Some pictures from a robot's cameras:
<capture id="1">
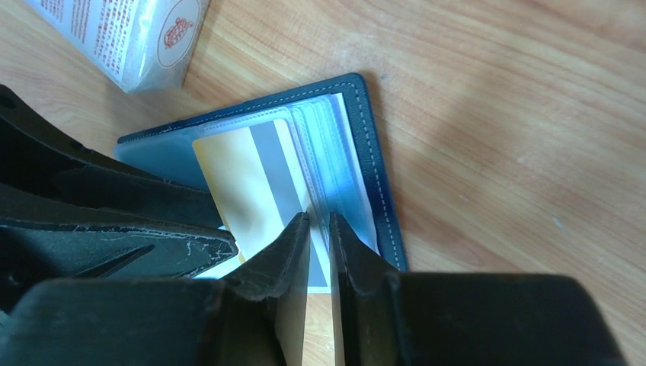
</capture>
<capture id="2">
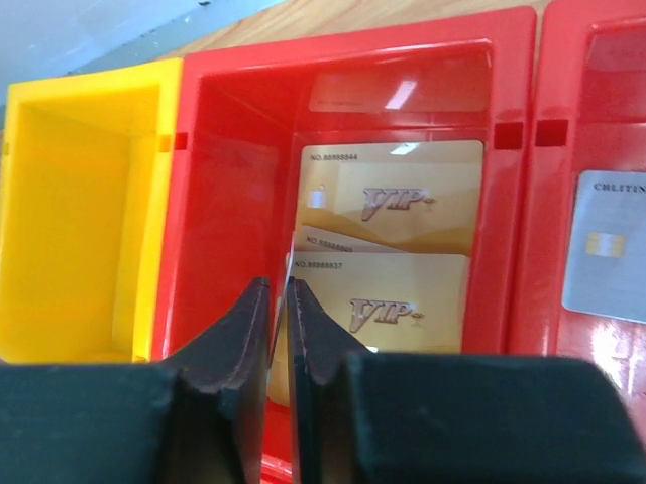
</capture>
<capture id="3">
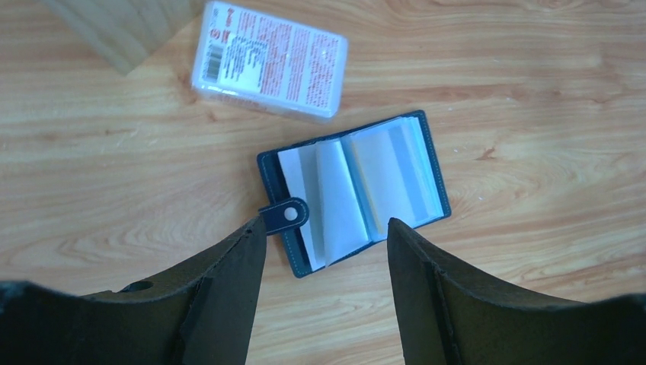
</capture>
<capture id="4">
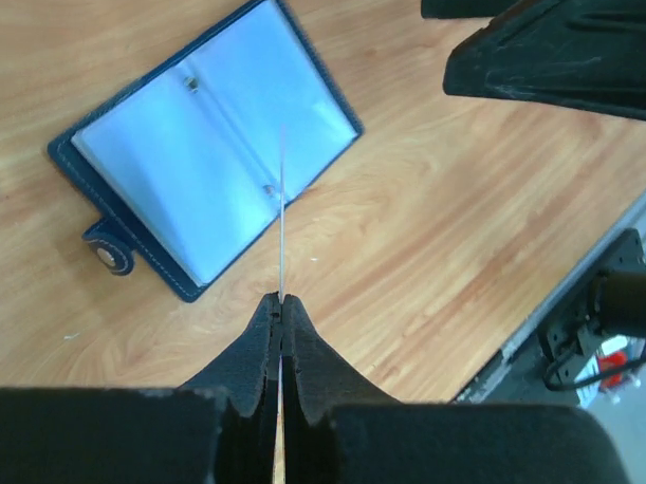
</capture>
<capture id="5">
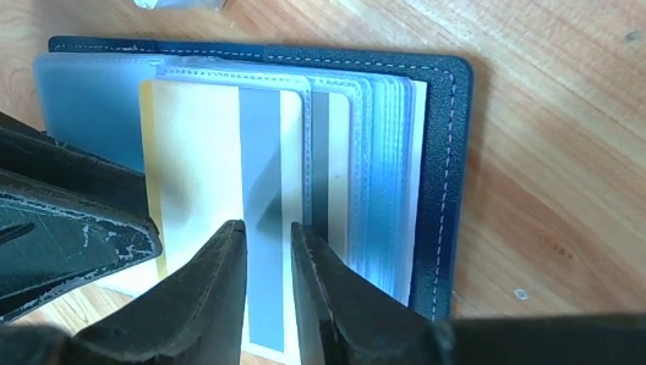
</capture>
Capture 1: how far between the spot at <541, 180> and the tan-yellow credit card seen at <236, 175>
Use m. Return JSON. {"value_m": 0.127}
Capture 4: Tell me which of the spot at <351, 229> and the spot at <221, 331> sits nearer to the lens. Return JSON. {"value": "spot at <221, 331>"}
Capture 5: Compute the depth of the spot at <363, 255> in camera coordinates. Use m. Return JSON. {"value_m": 0.145}
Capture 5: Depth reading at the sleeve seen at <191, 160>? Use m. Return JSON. {"value_m": 0.158}
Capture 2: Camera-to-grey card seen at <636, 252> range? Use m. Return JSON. {"value_m": 0.169}
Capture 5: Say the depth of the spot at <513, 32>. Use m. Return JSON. {"value_m": 0.119}
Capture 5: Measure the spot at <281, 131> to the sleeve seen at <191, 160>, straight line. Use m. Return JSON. {"value_m": 0.034}
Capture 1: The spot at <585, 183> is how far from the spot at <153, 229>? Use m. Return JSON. {"value_m": 0.163}
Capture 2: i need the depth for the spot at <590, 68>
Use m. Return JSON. {"value_m": 0.133}
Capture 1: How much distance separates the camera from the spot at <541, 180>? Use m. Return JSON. {"value_m": 0.115}
